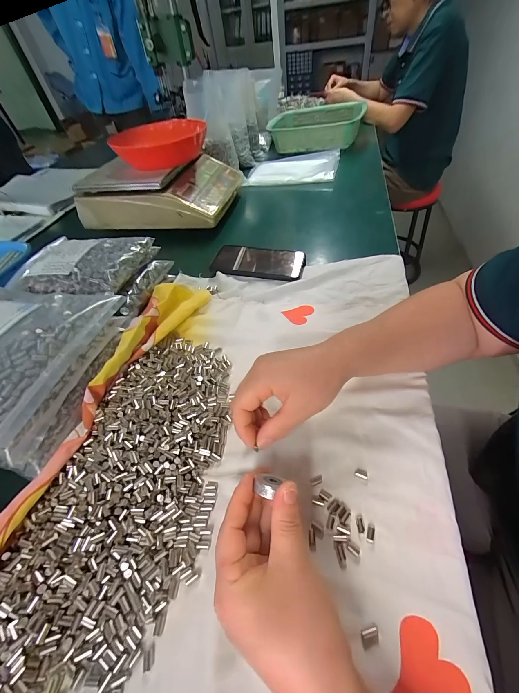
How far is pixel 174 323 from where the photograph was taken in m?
0.406

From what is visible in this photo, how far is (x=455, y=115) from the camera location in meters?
1.058

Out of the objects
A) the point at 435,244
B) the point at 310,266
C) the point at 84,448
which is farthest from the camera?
the point at 435,244

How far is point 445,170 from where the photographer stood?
4.020 ft

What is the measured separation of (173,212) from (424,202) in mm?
1192

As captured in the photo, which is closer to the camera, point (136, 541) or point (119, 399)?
point (136, 541)

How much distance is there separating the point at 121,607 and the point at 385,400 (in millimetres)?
294

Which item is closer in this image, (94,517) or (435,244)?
(94,517)

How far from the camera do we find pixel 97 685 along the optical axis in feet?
0.642

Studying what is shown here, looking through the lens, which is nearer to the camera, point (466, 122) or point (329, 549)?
point (329, 549)

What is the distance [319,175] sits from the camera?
72.9cm

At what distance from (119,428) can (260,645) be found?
0.225m

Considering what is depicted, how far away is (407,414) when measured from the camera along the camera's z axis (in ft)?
0.951

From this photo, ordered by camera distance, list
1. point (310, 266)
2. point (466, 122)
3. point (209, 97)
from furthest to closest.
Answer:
point (466, 122)
point (209, 97)
point (310, 266)

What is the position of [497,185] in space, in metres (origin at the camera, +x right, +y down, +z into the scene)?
(1.221, -0.820, 1.379)

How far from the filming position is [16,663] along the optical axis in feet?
0.683

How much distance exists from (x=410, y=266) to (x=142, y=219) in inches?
59.13

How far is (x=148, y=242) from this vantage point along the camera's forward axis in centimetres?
44.3

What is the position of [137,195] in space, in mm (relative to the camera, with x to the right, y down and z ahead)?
(-245, -305, 580)

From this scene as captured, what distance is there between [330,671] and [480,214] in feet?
6.521

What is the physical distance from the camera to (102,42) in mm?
1407

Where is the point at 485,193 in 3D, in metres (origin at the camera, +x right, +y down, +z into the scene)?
(1.169, -0.786, 1.396)

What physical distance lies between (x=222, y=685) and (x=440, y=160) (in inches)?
65.50
